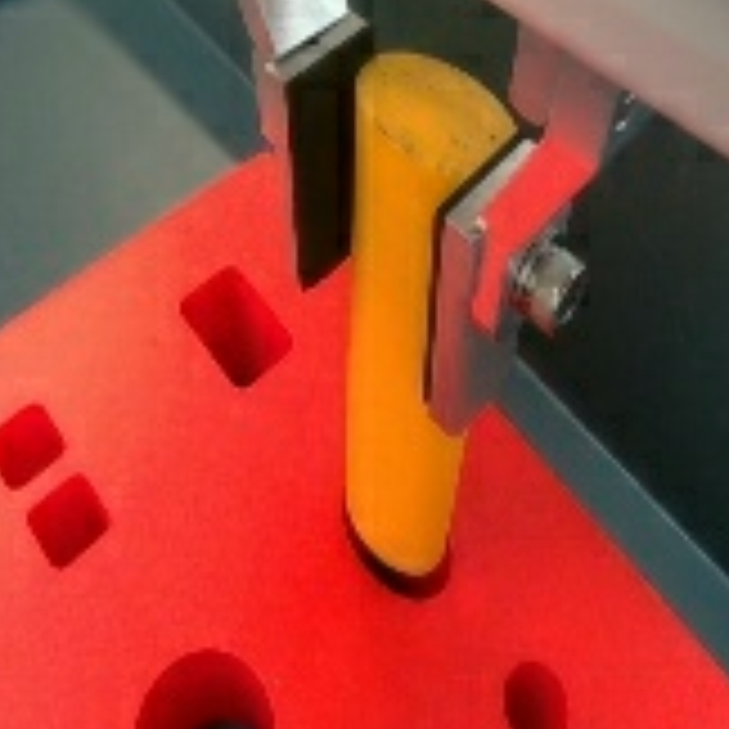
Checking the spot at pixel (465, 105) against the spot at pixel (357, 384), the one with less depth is the spot at pixel (465, 105).
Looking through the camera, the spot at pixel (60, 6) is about 38.2 centimetres away.
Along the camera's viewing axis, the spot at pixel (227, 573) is 19.3 centimetres out.
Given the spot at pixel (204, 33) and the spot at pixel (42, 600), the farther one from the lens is the spot at pixel (204, 33).
